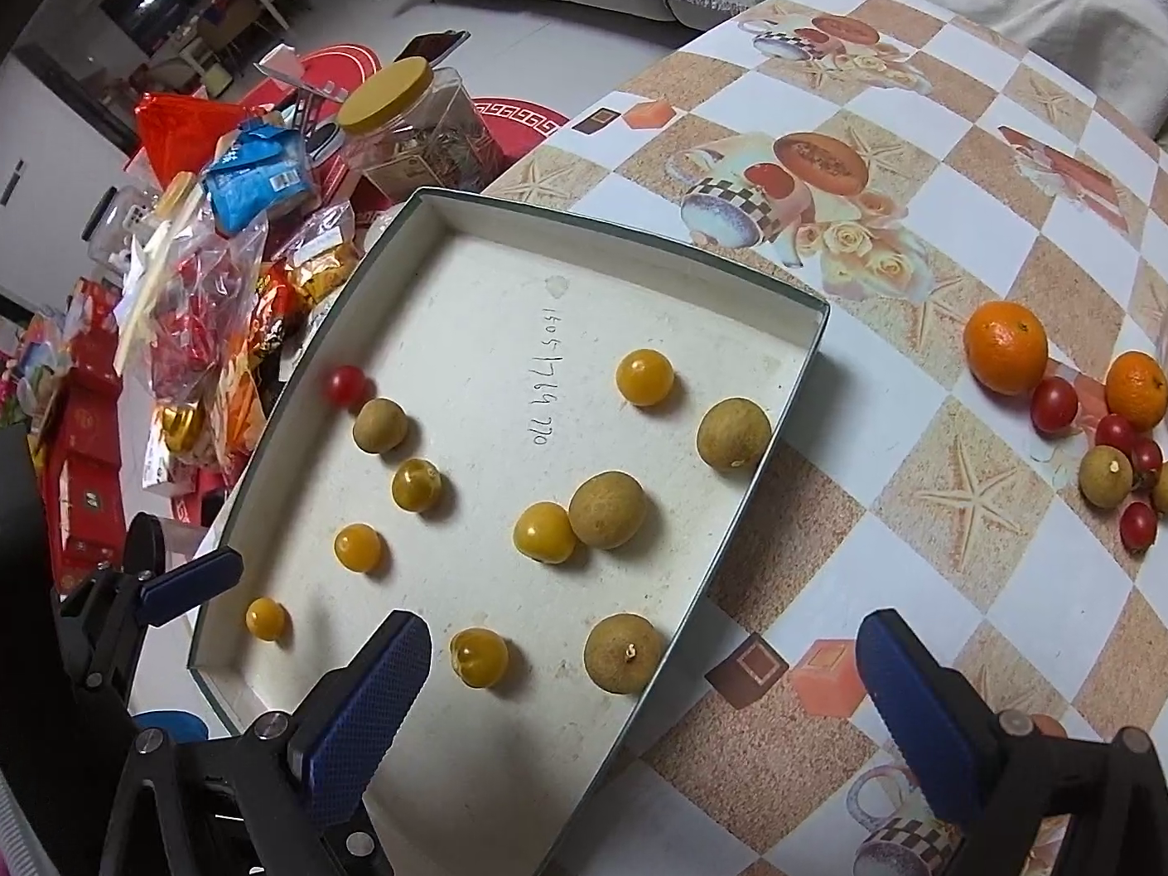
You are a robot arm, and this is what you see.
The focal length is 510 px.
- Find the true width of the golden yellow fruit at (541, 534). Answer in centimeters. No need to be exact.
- I'd say 2 centimeters.
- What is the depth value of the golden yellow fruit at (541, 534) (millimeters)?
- 174 millimeters, roughly.
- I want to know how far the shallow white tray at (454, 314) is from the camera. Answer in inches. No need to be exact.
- Somewhere near 9 inches.
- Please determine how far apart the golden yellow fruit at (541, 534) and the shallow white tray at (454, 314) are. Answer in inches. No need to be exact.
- Around 5 inches, point to point.
